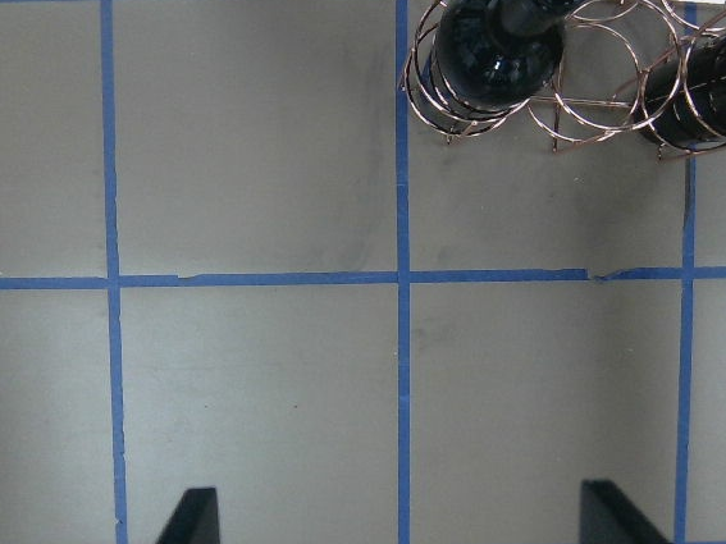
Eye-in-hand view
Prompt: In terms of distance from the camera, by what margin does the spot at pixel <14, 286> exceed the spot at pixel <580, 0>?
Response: About 255 mm.

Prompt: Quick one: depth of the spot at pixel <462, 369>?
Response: The camera is 502 mm from the spot at pixel <462, 369>.

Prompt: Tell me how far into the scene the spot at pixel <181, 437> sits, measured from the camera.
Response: Depth: 504 mm.

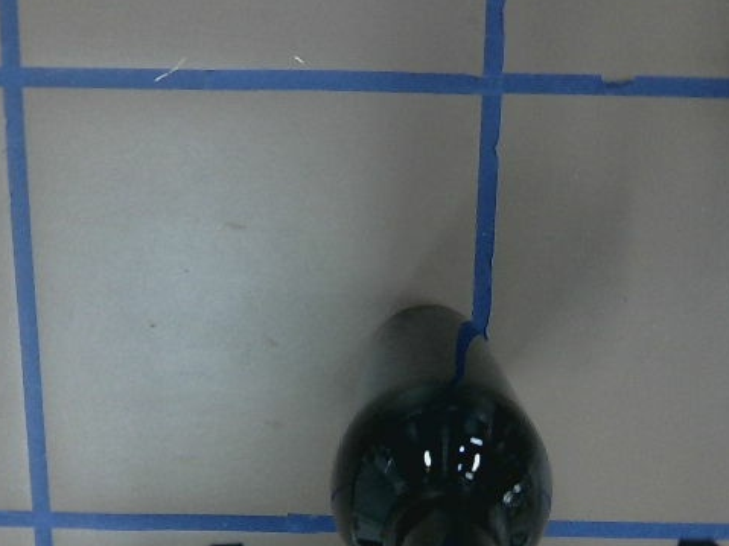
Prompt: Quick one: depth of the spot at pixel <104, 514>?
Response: The camera is 400 mm from the spot at pixel <104, 514>.

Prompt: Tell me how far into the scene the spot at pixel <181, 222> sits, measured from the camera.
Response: Depth: 373 mm.

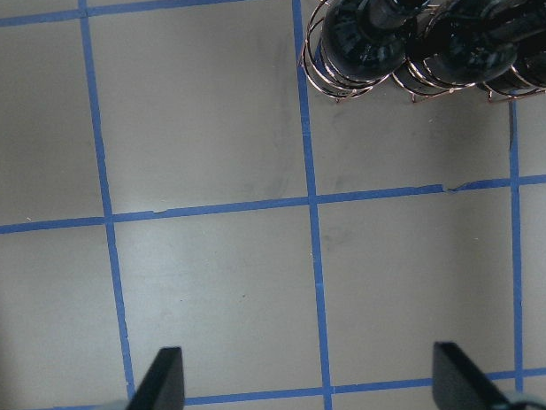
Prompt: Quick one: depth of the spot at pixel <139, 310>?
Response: The camera is 505 mm from the spot at pixel <139, 310>.

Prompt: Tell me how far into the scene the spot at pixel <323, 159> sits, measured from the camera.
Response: Depth: 478 mm.

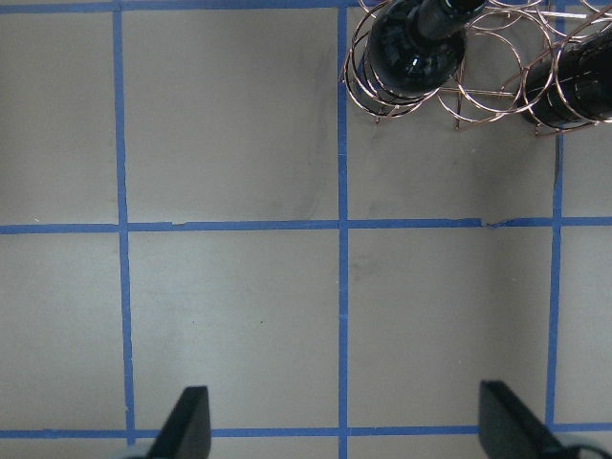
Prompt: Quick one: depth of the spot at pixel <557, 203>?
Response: The camera is 489 mm from the spot at pixel <557, 203>.

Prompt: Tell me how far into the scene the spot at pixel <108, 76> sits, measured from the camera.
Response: Depth: 479 mm.

